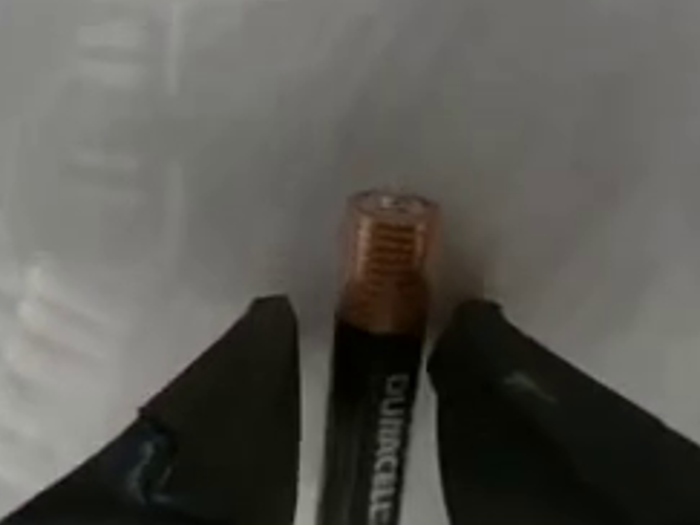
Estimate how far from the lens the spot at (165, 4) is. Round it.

It's 11 centimeters away.

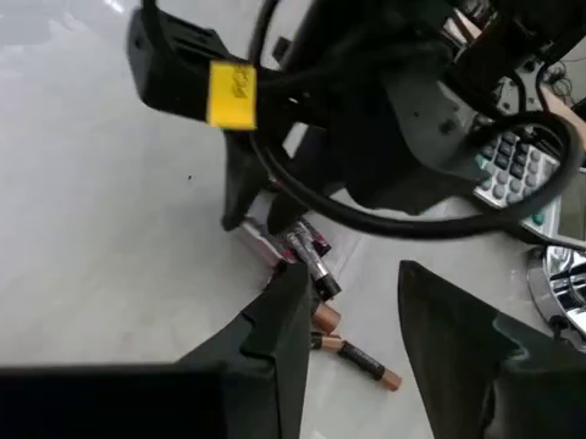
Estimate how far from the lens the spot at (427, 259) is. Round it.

It's 30 centimeters away.

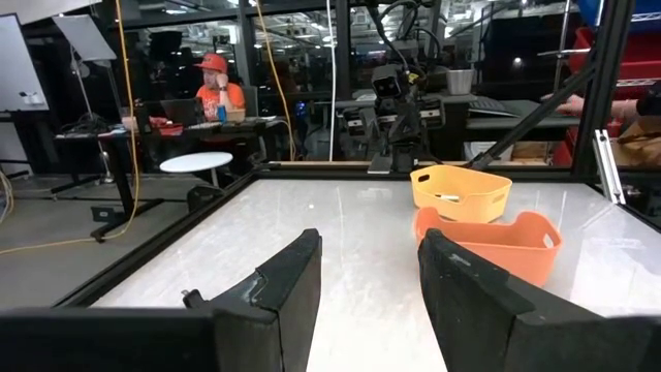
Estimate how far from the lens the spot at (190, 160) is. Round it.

It's 198 centimeters away.

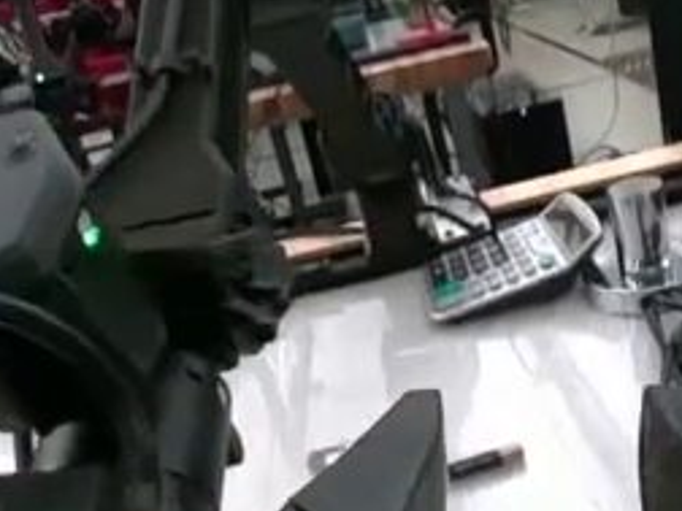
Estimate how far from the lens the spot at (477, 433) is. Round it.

It's 51 centimeters away.

